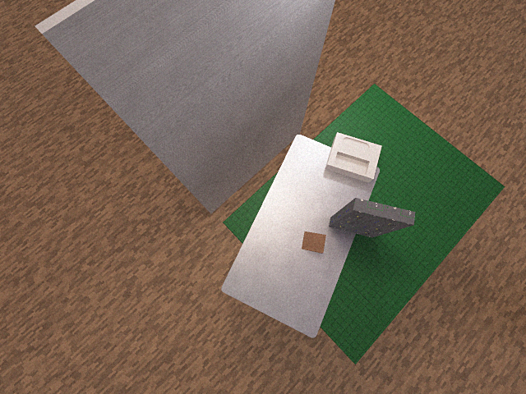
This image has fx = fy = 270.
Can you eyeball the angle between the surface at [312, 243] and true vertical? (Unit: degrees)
73
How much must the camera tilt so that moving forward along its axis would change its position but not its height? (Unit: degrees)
75
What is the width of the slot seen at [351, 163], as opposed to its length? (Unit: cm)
5
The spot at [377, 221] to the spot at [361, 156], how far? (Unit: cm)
30
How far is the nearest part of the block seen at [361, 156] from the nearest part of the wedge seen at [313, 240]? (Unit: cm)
22
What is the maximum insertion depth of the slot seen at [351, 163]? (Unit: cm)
2
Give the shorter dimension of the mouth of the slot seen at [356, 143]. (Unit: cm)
3
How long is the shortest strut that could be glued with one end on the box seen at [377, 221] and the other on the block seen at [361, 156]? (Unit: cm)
15
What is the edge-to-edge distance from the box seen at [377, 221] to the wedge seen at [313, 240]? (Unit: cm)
3
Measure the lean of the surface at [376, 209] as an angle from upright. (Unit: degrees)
90
